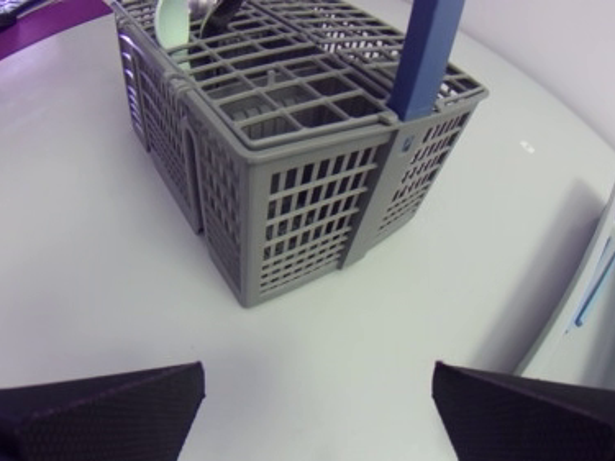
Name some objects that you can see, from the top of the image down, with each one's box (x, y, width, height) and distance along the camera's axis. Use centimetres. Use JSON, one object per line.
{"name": "gray plastic cutlery basket", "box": [113, 0, 374, 307], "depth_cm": 11.3}
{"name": "light green utensil", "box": [154, 0, 36, 49], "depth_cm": 13.4}

